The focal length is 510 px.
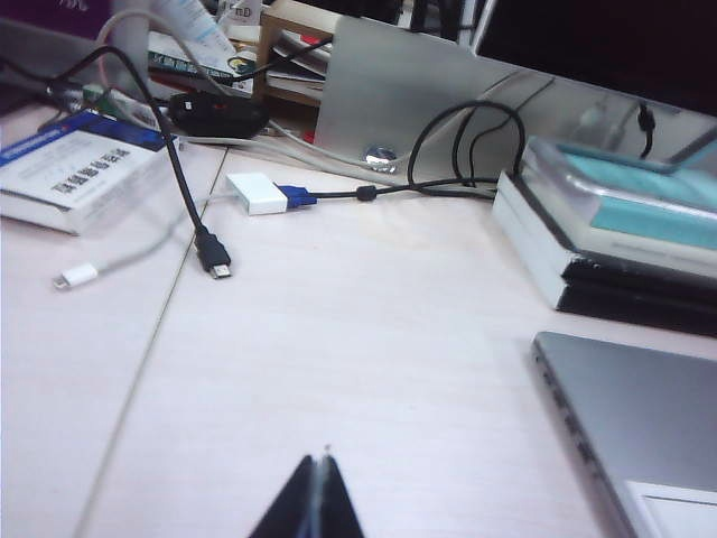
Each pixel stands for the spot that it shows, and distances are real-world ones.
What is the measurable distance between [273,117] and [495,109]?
0.289 metres

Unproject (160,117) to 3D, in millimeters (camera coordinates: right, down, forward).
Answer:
(-184, -136, 454)

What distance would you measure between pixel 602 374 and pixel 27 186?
0.439m

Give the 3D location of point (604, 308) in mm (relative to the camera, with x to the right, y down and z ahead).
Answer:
(216, 35, 466)

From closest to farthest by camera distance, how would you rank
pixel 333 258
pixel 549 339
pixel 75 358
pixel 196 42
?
pixel 75 358, pixel 549 339, pixel 333 258, pixel 196 42

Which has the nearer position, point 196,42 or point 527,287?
point 527,287

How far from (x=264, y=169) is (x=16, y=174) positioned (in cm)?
23.7

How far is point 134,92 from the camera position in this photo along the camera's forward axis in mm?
579

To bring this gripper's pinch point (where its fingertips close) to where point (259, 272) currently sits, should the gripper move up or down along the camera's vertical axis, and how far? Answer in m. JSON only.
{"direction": "up", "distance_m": 0.036}

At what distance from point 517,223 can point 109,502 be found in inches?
18.10

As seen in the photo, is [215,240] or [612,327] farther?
[612,327]

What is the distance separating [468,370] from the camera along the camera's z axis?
362 mm

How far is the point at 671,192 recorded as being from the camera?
1.740ft

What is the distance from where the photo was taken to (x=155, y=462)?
0.247 m

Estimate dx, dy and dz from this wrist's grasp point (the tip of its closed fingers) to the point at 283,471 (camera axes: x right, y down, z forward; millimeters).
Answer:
(-33, 64, 165)

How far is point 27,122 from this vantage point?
1.699ft

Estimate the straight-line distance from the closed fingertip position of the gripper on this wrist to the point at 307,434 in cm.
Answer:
19.6

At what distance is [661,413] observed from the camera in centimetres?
34.2

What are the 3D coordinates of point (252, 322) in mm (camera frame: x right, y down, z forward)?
(-79, 36, 349)

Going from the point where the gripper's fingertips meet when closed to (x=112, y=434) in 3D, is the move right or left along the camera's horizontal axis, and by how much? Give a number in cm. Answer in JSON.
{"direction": "left", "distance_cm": 11.8}

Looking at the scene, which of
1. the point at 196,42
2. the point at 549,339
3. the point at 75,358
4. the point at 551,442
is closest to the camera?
the point at 75,358

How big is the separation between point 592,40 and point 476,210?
0.231 m

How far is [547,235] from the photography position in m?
0.494

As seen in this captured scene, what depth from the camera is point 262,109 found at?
61.2 centimetres

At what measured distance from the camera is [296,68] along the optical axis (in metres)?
0.652

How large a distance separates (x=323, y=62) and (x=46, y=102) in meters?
0.321
